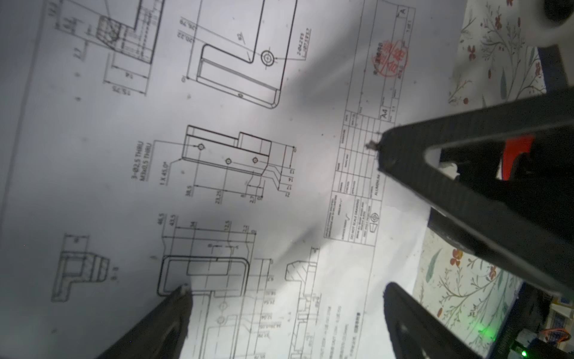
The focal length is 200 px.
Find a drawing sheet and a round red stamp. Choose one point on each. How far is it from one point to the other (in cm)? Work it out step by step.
Drawing sheet: at (192, 118), depth ≈ 9.4 cm
Round red stamp: at (391, 57), depth ≈ 14.2 cm
Offset in the image plane ≈ 13.0 cm
Depth offset = 14.2 - 9.4 = 4.8 cm
Total distance = √(offset in the image plane² + depth offset²) = √(13.0² + 4.8²) = 13.9 cm
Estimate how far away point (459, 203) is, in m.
0.07
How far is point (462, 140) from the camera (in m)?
0.07
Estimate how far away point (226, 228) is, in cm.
10.3
